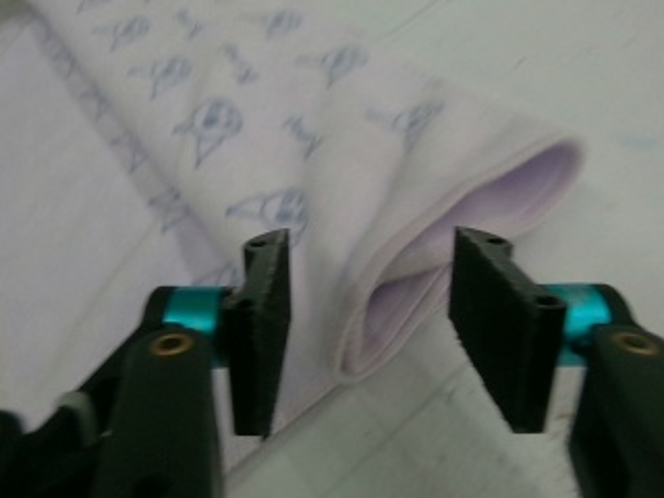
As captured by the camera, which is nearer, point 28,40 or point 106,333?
point 106,333

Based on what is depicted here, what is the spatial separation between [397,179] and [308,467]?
9.4 centimetres

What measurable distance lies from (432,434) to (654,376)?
79 millimetres

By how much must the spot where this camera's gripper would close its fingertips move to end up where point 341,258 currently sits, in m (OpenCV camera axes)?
(-0.004, -0.004, 0.023)

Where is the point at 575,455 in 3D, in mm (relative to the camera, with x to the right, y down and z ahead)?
(37, 32, 69)

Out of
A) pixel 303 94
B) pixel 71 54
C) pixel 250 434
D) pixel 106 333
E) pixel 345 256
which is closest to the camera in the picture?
pixel 250 434

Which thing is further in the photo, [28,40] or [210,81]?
[28,40]

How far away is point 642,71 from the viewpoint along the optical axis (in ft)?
0.56

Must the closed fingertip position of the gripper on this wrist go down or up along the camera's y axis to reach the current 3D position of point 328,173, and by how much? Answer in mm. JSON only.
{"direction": "up", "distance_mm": 34}

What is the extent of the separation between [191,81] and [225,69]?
1.7 cm

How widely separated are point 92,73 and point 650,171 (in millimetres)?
268

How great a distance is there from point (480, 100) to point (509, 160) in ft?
0.16

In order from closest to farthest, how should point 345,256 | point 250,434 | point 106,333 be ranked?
point 250,434 → point 345,256 → point 106,333

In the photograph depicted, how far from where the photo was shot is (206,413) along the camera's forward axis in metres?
0.06

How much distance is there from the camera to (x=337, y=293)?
129 millimetres

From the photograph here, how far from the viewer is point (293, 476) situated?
0.13m

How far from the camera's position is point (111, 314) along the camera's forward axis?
7.00 inches

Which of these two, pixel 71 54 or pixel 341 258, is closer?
pixel 341 258

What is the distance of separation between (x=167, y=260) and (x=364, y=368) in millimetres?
94

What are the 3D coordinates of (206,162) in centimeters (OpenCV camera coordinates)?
(-5.3, -3.6, 19.0)

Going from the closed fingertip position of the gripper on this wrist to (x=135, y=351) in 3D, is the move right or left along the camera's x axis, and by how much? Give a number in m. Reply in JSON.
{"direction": "left", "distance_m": 0.036}

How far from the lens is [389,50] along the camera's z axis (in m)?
0.20

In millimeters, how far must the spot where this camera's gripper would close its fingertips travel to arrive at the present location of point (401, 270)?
22

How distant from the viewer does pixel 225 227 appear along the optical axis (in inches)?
6.81

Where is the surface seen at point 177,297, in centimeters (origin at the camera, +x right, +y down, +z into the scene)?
(-2.8, 0.9, 8.1)

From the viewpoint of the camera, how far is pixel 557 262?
14.6 centimetres

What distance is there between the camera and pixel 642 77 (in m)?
0.17
